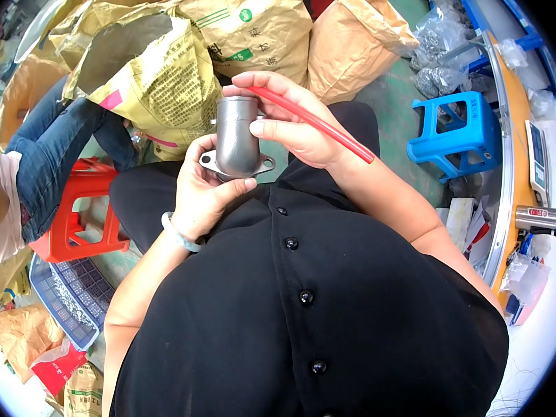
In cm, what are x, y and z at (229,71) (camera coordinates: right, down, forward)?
(-16.0, -47.9, 61.8)

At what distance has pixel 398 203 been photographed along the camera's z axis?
23.1cm

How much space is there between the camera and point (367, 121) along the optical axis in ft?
1.38

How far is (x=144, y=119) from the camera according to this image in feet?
1.33

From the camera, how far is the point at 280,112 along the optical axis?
8.46 inches

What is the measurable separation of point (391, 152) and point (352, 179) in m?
0.92

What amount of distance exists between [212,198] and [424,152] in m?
1.08

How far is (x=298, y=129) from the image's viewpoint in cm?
18.2

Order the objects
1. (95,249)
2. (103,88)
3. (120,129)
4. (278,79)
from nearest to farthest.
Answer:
1. (278,79)
2. (103,88)
3. (120,129)
4. (95,249)

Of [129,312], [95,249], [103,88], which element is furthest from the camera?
[95,249]

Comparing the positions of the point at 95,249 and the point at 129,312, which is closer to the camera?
the point at 129,312

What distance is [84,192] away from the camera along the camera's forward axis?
1.567 ft

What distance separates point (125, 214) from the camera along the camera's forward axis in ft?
1.21

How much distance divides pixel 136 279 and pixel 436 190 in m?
1.38

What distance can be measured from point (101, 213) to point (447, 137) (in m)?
1.72

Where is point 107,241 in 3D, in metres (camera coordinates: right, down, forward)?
(-0.674, 0.132, 0.639)

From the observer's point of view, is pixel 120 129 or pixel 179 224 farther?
pixel 120 129

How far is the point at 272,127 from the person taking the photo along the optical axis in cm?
19.1

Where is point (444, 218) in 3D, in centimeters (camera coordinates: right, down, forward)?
(94.1, 5.6, 93.0)

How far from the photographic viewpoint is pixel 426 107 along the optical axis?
0.82 meters

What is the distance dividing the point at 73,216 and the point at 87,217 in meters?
0.09

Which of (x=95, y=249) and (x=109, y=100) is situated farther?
(x=95, y=249)

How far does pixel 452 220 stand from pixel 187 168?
107.0 centimetres
